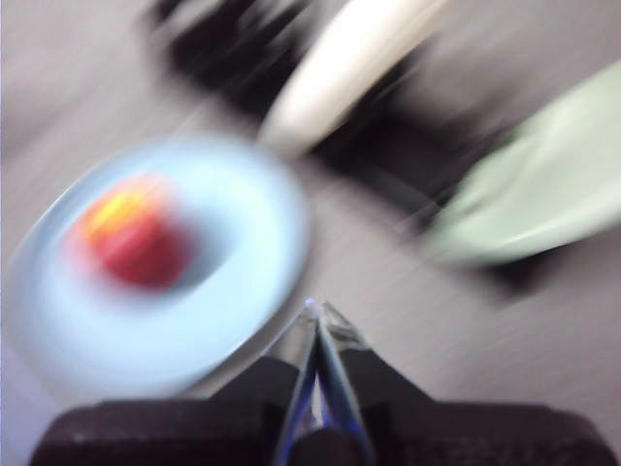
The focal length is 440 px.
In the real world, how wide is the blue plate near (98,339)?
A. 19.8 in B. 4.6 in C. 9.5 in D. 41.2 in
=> C. 9.5 in
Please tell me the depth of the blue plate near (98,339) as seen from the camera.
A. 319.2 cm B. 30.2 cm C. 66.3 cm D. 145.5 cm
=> B. 30.2 cm
